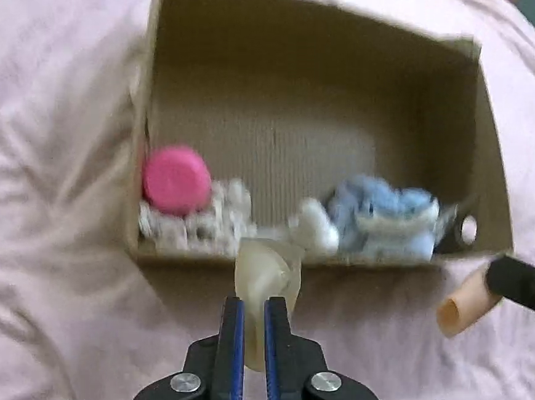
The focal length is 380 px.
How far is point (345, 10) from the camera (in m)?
0.249
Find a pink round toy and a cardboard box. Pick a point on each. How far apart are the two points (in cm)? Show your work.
Pink round toy: pixel (176, 180), depth ≈ 25.3 cm
Cardboard box: pixel (319, 35), depth ≈ 27.9 cm
Difference across the image ≈ 15.9 cm
Depth difference = 27.9 - 25.3 = 2.6 cm
Distance = √(difference across the image² + depth difference²) = √(15.9² + 2.6²) = 16.1 cm
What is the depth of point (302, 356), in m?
0.092
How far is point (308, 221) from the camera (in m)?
0.260
